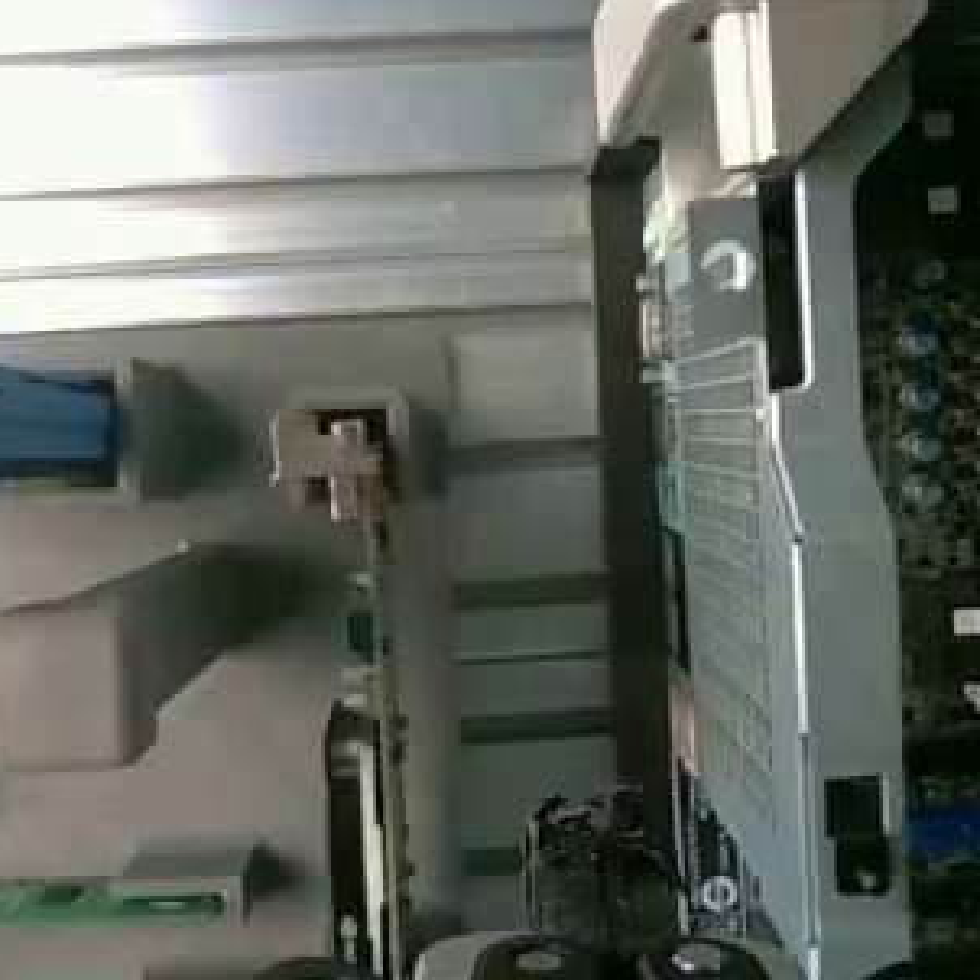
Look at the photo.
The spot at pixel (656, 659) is 0.7 inches above the table.
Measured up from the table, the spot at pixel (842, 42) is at 6.5 inches.
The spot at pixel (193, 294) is 0.0 inches above the table.
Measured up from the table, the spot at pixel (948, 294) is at 0.7 inches.
